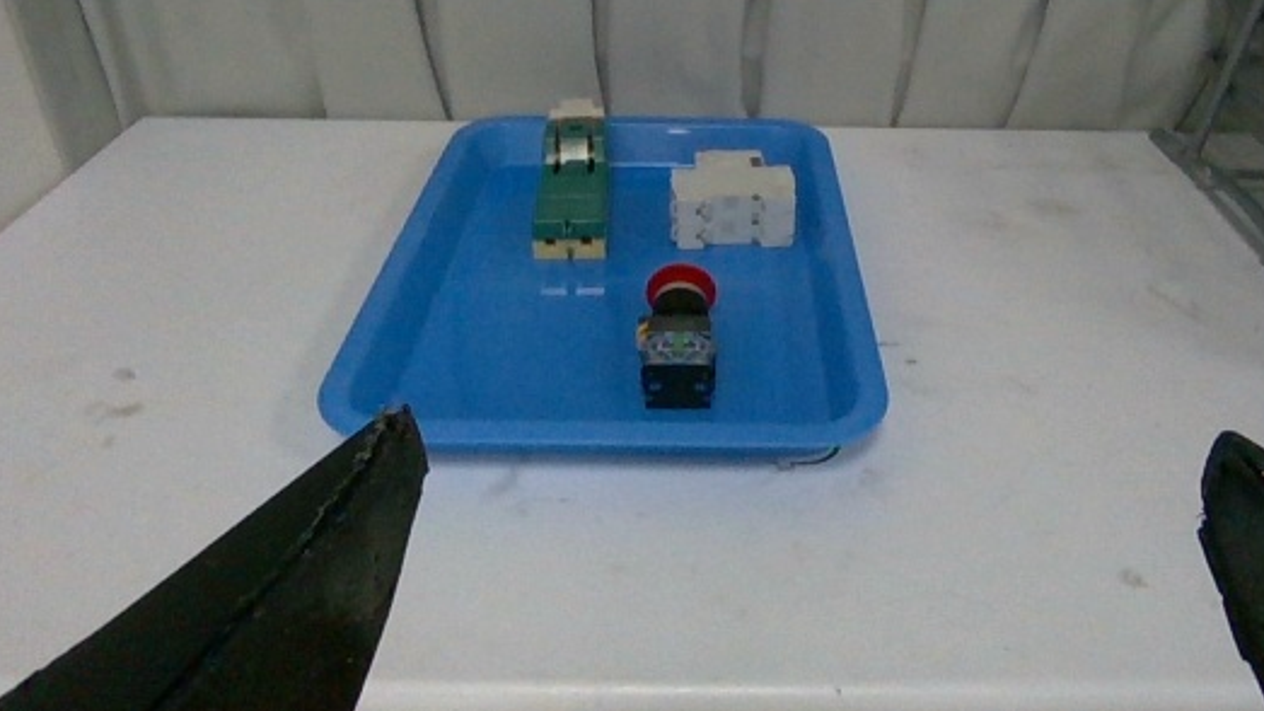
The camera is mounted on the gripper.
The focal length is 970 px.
- Would the white terminal block near (735, 199) go between two walls 1.6 inches apart? Yes or no?
- no
- If I drew a straight line from the blue tray near (508, 349) to the white terminal block near (735, 199), how long would it be? Use inches.
- 6.5 inches
